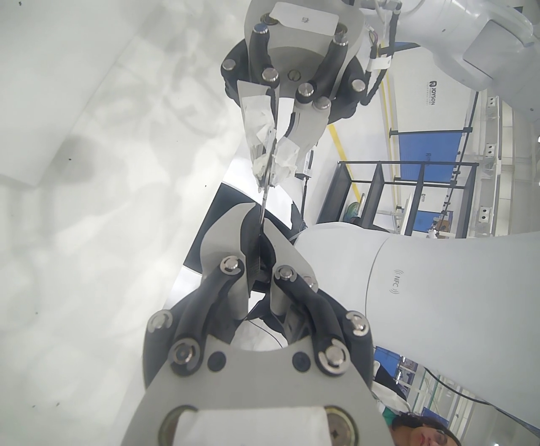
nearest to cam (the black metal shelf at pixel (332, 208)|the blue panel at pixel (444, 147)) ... The black metal shelf.
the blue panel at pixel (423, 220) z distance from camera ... 323 cm.
